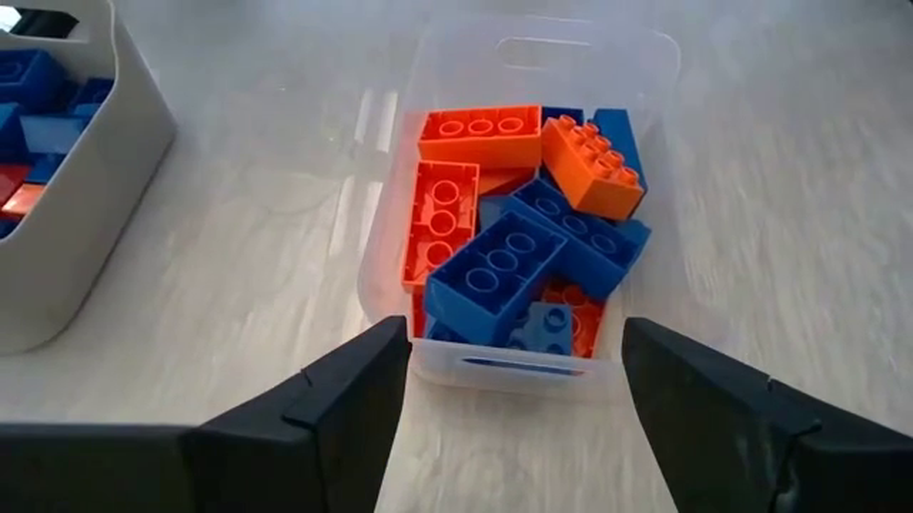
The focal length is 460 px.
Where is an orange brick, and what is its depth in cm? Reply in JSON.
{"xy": [594, 177], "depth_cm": 21.7}
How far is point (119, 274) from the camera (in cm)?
26.5
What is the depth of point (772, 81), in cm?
35.6
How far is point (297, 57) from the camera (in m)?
0.361
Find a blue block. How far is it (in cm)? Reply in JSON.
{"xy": [482, 285], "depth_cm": 18.5}
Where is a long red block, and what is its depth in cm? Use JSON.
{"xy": [490, 137], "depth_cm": 23.1}
